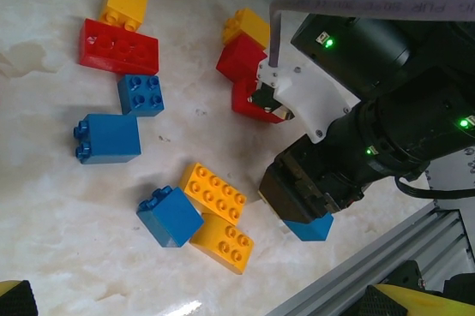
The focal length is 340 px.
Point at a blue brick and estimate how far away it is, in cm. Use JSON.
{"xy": [171, 217], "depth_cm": 26.6}
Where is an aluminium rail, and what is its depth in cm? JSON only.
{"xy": [329, 310], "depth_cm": 39.3}
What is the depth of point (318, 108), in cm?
27.0
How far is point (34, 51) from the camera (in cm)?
26.2
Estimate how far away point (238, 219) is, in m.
0.34
